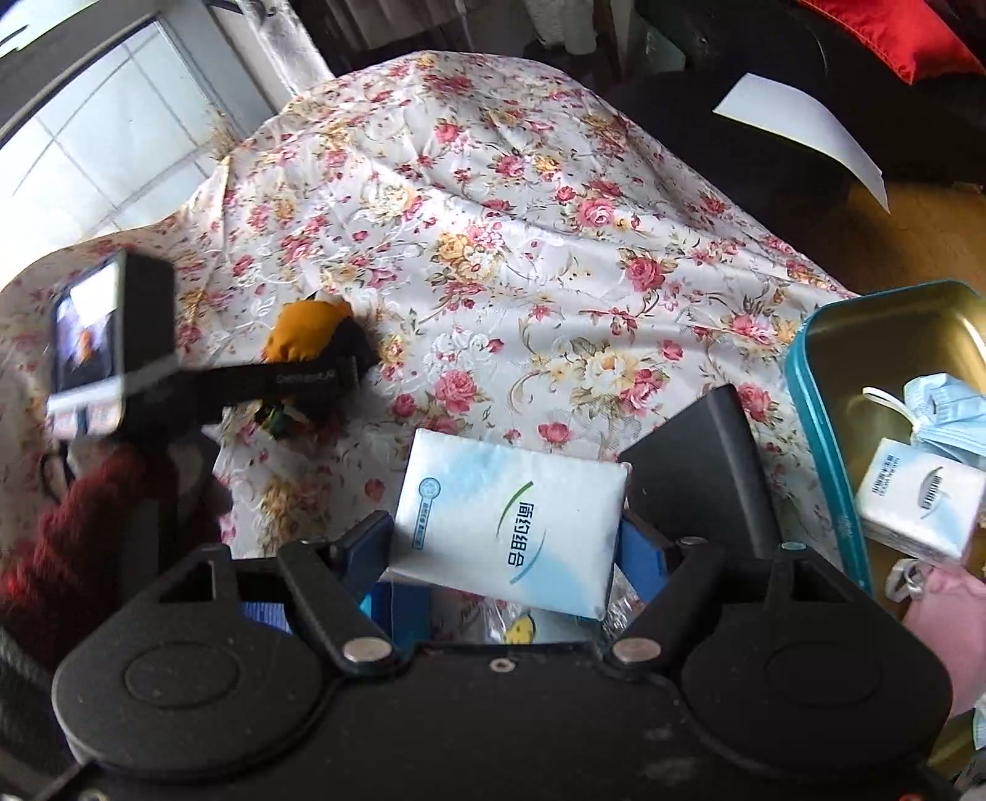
**Question:** Exceeds 0.03m in width: the white tissue pack at pixel (508, 524)?
**Answer:** yes

**Question:** What is the distance between the camera and the white tissue pack at pixel (508, 524)? Tell me briefly.
**Answer:** That's 0.124m.

**Question:** I need the length of the white tissue pack at pixel (508, 524). Tell me briefly.
**Answer:** Looks like 0.063m.

